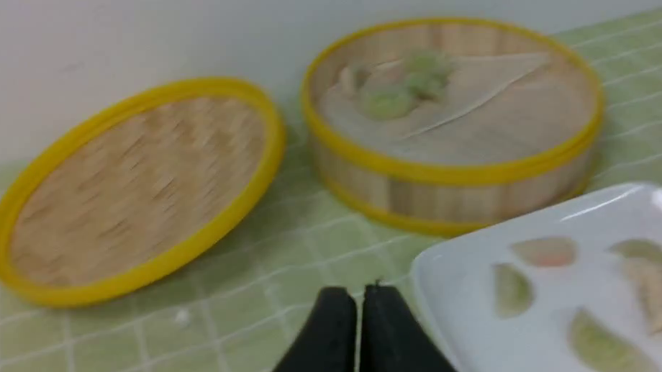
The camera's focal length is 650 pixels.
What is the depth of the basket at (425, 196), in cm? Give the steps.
True size ≈ 23.2 cm
Edges: (309, 126), (599, 126)
Size in pixels = 599 − 309 = 290 px
Distance = focal length × true size ÷ size in pixels = 650 × 23.2 ÷ 290 = 52.0 cm
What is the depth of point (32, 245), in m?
0.521
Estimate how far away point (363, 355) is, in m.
0.102
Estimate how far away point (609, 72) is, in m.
0.703
